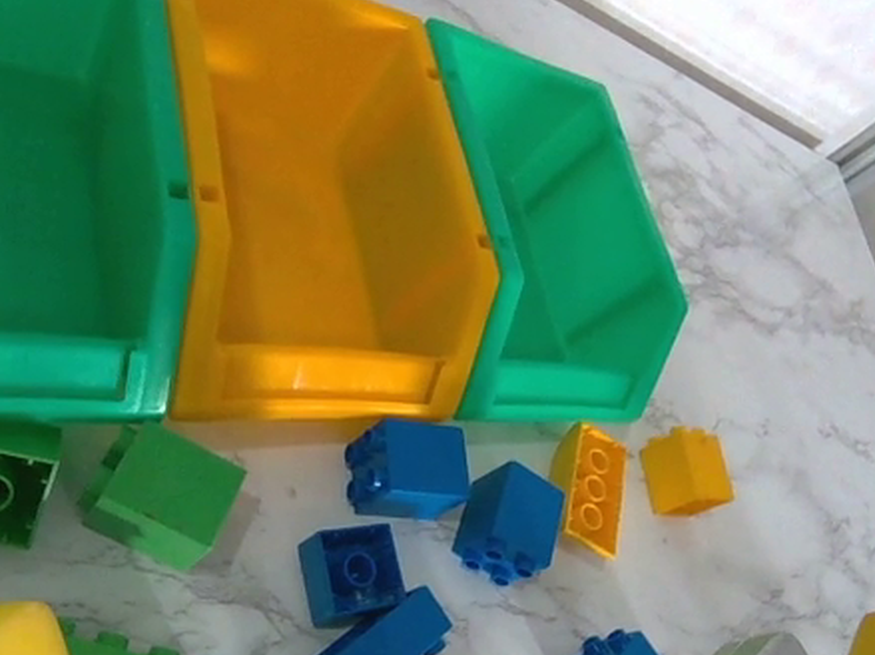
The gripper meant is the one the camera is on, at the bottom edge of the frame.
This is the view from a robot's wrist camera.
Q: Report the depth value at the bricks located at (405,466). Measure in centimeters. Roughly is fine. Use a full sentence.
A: Looking through the camera, the bricks located at (405,466) are about 31cm away.
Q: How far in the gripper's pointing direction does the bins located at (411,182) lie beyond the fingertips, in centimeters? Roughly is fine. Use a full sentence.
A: The remaining forward travel before the fingers are even with the bins located at (411,182) is 28cm.
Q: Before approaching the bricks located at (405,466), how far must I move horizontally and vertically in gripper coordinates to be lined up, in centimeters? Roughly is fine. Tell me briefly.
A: It's 2cm left and 10cm down.
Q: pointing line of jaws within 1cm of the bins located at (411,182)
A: no
